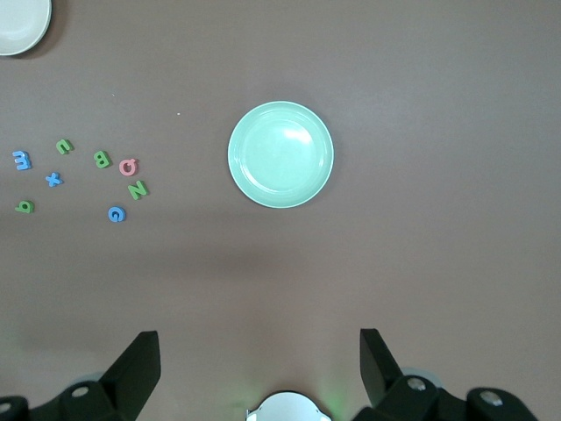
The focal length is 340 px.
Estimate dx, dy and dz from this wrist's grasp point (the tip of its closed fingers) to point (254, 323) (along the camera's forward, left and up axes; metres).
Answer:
(0.557, 0.049, -0.177)

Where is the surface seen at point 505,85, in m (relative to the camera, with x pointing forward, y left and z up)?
(0.612, -0.406, 0.230)

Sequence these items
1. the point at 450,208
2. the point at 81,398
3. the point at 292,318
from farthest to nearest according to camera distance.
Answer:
the point at 292,318 > the point at 450,208 > the point at 81,398

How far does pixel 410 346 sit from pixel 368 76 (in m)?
0.549

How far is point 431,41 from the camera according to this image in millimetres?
607

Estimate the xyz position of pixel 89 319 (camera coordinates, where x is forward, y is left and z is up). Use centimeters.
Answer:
(74.3, 42.6, -23.8)

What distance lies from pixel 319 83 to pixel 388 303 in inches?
17.95

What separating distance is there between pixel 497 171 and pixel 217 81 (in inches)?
21.94

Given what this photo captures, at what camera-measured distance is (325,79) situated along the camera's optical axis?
0.629 m

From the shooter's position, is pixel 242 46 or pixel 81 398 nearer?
pixel 81 398

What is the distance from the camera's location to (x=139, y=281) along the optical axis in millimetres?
721

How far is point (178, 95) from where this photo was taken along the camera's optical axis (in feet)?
2.130

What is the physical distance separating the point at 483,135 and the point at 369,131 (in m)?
0.212

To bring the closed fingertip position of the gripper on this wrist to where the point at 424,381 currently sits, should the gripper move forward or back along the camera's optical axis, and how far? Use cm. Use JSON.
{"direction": "back", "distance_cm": 6.1}

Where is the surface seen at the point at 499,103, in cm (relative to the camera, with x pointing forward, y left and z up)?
(61.8, -39.8, 20.0)

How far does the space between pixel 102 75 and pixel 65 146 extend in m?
0.159

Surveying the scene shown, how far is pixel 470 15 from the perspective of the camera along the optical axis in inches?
23.48

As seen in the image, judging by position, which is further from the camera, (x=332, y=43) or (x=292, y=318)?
(x=292, y=318)

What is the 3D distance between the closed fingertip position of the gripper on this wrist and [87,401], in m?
0.080

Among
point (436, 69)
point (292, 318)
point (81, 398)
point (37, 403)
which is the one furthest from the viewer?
point (37, 403)

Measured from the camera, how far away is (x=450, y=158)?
639mm

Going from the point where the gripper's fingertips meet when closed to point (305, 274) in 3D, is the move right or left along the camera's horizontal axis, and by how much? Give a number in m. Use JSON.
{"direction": "right", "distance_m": 0.058}

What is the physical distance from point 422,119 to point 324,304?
41.1 centimetres

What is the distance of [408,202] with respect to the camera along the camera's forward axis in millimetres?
658

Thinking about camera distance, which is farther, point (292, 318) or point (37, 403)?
point (37, 403)

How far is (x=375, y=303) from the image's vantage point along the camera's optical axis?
2.287ft

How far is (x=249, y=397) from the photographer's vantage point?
0.752m
